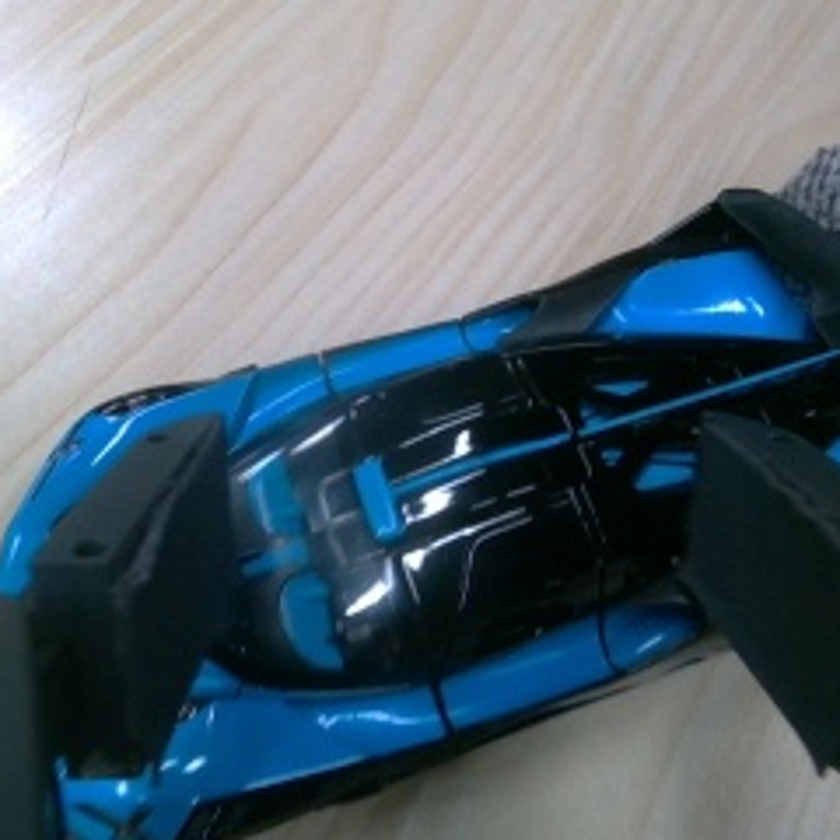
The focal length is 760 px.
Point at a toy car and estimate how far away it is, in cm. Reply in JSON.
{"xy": [463, 463], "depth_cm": 10.7}
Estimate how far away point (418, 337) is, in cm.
12.4
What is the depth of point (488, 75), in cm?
19.2
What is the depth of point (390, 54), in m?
0.196
